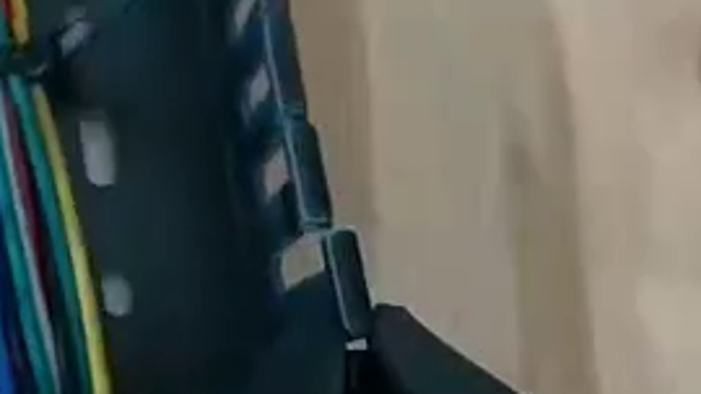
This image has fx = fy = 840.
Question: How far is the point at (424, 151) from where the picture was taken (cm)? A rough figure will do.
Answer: The point at (424, 151) sits about 17 cm away.

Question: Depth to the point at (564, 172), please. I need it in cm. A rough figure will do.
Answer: Somewhere near 18 cm.

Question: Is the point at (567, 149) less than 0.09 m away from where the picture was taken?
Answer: no

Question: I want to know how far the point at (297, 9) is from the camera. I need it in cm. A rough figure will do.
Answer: Close to 17 cm.

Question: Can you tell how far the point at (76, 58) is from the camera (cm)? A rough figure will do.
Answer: 13 cm or so.

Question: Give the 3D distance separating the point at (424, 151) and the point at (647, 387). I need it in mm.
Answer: It comes to 64 mm.

